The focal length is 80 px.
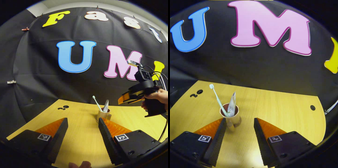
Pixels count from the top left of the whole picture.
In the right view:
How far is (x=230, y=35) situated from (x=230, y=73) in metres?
0.264

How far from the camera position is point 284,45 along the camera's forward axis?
10.48 inches

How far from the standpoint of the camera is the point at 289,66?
13.98 inches

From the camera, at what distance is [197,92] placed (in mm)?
460

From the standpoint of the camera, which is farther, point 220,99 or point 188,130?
point 220,99

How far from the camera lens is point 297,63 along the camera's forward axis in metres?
0.330

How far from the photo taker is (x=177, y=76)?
1.256ft

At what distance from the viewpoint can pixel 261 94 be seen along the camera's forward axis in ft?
1.733

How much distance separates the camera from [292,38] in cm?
23.3

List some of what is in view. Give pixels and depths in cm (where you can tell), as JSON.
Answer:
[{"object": "round coaster", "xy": [238, 123], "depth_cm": 31.6}, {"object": "toothbrush", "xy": [217, 99]}]

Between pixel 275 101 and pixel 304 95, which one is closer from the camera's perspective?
pixel 275 101

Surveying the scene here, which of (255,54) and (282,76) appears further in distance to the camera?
(282,76)

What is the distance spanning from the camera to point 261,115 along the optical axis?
376 millimetres

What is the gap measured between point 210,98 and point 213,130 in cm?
42.8

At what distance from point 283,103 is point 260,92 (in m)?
0.185

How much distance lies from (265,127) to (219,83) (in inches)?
22.77

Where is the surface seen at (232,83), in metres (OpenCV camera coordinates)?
(-0.165, -0.005, 0.548)

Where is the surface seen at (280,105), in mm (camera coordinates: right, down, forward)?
(172, 153, 443)
